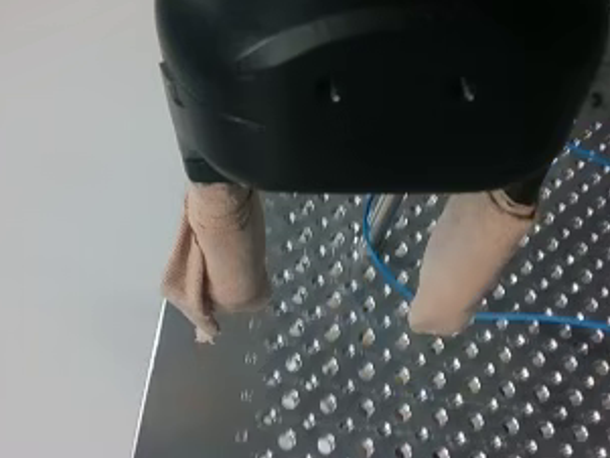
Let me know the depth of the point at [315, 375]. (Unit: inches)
12.9 in.
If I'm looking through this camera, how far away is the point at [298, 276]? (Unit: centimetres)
Estimated at 35.6 cm.
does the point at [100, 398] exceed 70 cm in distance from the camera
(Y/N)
N.
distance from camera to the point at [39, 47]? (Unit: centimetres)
I'd say 41.7 cm.
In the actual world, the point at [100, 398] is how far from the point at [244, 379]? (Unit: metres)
0.071 m
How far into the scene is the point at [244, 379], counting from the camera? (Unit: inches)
12.6 in or so.
